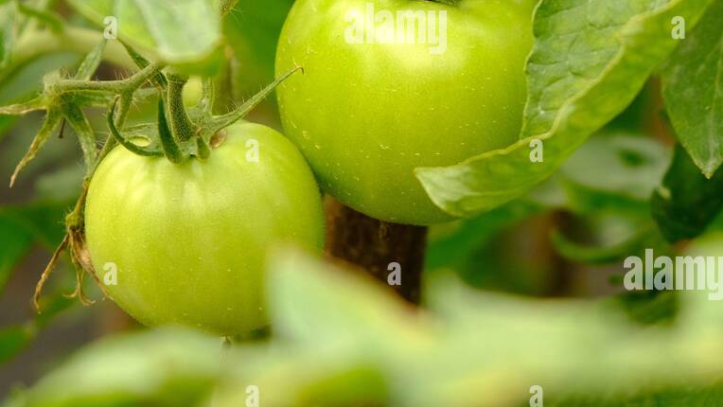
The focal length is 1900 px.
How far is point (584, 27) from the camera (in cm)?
40.5
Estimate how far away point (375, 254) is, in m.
0.515
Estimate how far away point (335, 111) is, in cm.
44.1
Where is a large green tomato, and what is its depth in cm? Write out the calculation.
Position in the image: (399, 82)
Edge pixels: (284, 127), (530, 33)
Apparent span = sqrt((530 - 284)^2 + (127 - 33)^2) = 263 px
True span: about 6.1 cm
Depth = focal length * true span / apparent span = 1900 * 6.1 / 263 = 44.1 cm
